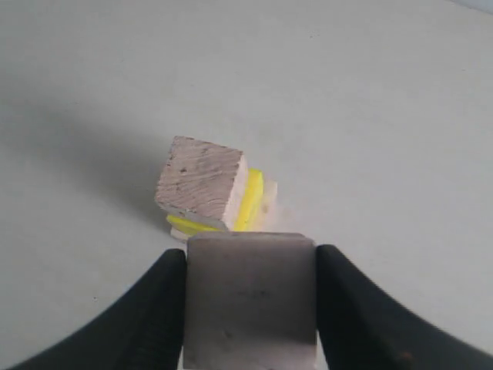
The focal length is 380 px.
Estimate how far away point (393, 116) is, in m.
0.456
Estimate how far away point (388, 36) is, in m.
0.491
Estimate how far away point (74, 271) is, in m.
0.425
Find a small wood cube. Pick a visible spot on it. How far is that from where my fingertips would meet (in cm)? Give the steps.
Where the fingertips would meet: at (250, 276), depth ≈ 12.0 cm
Small wood cube: at (204, 176), depth ≈ 24.9 cm
Forward = object depth - fingertip depth = 24.9 - 12.0 = 12.9 cm
Right of the fingertips ≈ -2.8 cm
Down from the fingertips ≈ -2.9 cm
Distance = sqrt(forward^2 + right^2 + down^2) = sqrt(12.9^2 + (-2.8)^2 + (-2.9)^2) = 13.5 cm
